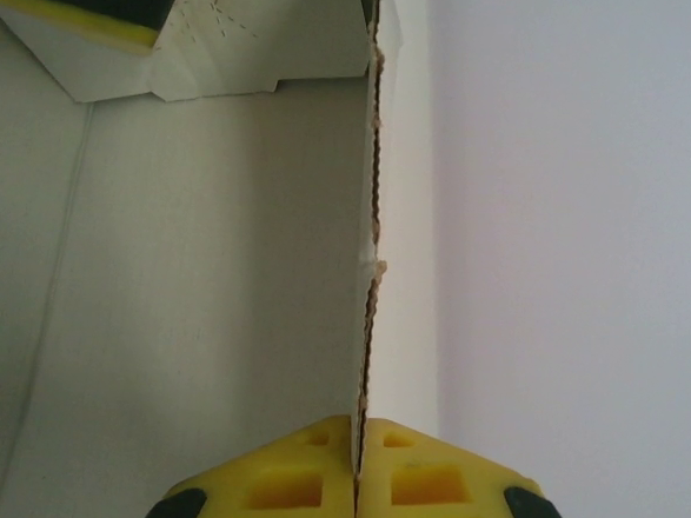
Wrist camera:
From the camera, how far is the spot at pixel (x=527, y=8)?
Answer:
Roughly 0.539m
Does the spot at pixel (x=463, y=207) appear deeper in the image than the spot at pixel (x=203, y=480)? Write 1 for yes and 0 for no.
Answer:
1
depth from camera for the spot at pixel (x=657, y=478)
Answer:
Roughly 0.561m
